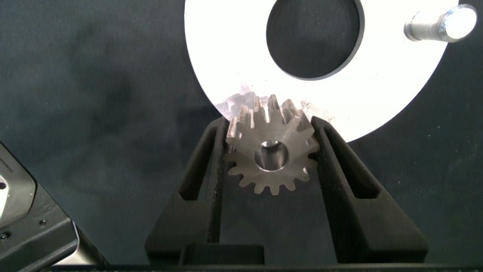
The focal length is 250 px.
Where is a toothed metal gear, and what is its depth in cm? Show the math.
Location: (269, 154)
Opposite edges: (227, 141), (318, 148)
Size in the image = sqrt((318 - 227)**2 + (148 - 141)**2) = 91 px
Physical size ~ 3.9 cm
Depth = focal length * physical size / size in the image = 250 * 3.9 / 91 = 10.7 cm
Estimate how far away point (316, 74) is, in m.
0.143
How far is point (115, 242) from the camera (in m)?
0.216
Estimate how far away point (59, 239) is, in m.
0.286
